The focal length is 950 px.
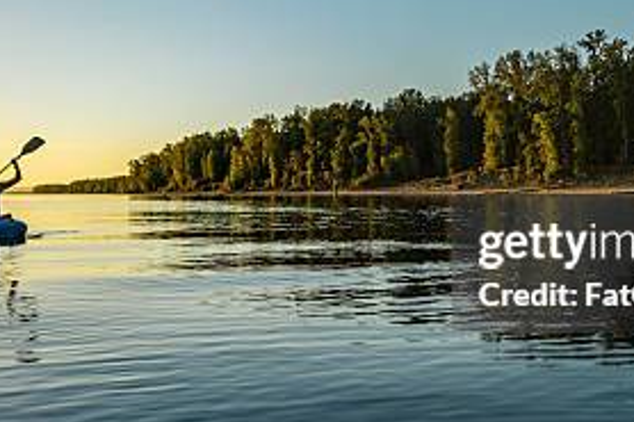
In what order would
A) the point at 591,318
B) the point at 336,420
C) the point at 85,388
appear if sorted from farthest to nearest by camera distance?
1. the point at 591,318
2. the point at 85,388
3. the point at 336,420

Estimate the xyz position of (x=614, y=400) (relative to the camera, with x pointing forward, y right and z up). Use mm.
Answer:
(16170, 4954, -3129)

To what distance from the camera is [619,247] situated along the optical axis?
164 feet

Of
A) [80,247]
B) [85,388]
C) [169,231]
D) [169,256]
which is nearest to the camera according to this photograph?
[85,388]

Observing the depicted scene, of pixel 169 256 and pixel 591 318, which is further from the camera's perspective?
pixel 169 256

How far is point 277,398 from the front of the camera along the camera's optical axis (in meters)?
17.0

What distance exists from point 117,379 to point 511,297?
15.9 meters

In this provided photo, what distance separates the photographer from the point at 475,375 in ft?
60.5

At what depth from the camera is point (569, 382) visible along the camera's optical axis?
57.8 feet

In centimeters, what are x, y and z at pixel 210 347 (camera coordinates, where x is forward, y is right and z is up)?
(2251, -246, -315)

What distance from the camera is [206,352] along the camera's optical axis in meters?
21.9

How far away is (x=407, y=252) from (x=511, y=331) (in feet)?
89.1

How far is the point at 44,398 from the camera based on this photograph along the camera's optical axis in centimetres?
1724

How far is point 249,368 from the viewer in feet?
65.2

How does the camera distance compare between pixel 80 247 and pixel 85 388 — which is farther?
pixel 80 247

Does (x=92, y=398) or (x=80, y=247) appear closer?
(x=92, y=398)

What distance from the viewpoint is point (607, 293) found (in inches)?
1231

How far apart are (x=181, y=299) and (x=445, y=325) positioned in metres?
10.6

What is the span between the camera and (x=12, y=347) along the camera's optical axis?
22894 mm

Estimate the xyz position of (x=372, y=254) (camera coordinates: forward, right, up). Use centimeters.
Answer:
(5018, 293, -224)

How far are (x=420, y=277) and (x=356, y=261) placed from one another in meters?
8.70

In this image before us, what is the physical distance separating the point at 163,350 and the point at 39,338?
3818 millimetres

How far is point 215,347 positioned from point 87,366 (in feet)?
10.6
